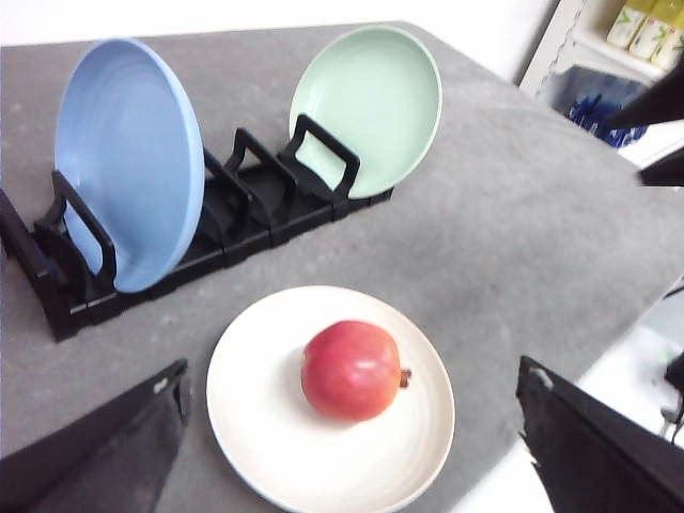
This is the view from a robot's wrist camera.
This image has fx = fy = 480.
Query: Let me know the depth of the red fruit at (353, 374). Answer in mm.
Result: The red fruit at (353, 374) is at a depth of 358 millimetres.
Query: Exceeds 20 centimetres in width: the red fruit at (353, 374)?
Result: No
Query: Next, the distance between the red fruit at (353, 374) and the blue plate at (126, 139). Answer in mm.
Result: The Euclidean distance from the red fruit at (353, 374) to the blue plate at (126, 139) measures 290 millimetres.
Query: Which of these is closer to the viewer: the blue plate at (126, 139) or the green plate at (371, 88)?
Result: Between the blue plate at (126, 139) and the green plate at (371, 88), the one closer to the camera is the blue plate.
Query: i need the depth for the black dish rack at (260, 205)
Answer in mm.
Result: The distance between the lens and the black dish rack at (260, 205) is 523 millimetres.
